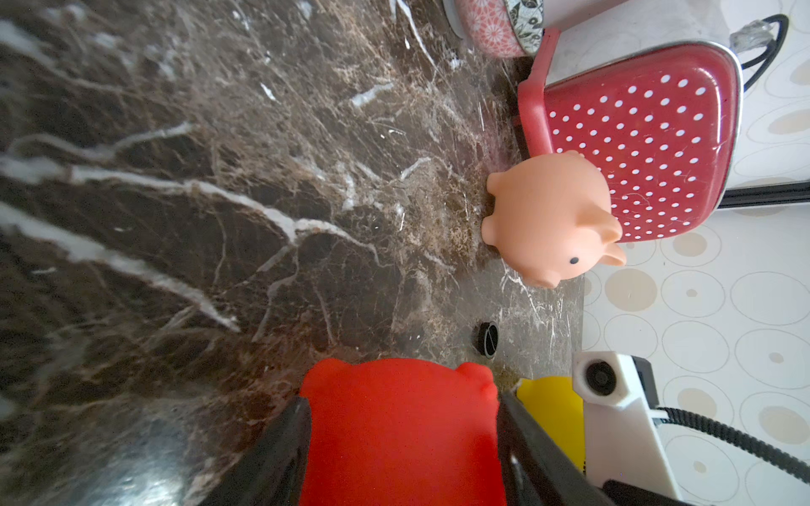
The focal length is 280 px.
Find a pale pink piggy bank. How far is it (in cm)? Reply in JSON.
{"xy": [552, 229], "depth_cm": 23.9}
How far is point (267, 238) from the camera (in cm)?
12.8
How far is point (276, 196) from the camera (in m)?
0.131
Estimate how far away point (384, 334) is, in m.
0.183
